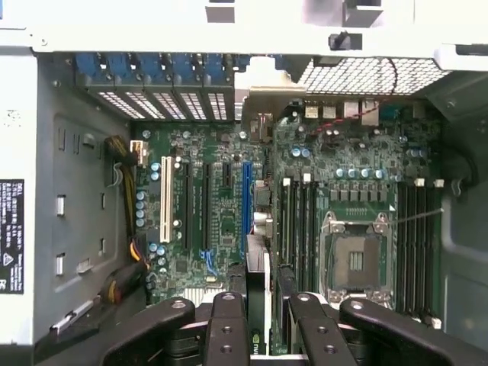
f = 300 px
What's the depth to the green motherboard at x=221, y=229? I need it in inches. 12.3
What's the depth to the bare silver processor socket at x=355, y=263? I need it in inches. 12.3
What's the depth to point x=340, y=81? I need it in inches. 9.7
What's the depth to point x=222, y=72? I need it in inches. 8.0
